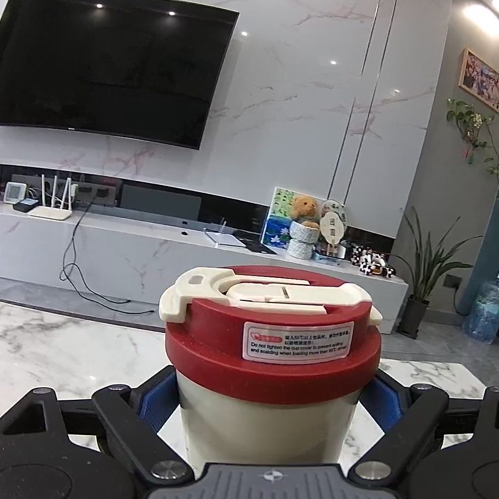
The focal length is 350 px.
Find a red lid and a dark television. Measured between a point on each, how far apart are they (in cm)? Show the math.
Red lid: pixel (206, 347), depth ≈ 10.0 cm
Dark television: pixel (108, 64), depth ≈ 120.3 cm
Difference in the image plane ≈ 124.6 cm
Depth difference = 120.3 − 10.0 = 110.3 cm
Straight-line distance = √(difference in the image plane² + depth difference²) = √(124.6² + 110.3²) = 166.4 cm
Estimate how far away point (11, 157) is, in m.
1.306
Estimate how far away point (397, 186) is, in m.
1.864
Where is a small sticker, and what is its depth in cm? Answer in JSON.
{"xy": [266, 343], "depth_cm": 9.4}
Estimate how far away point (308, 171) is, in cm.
172.6
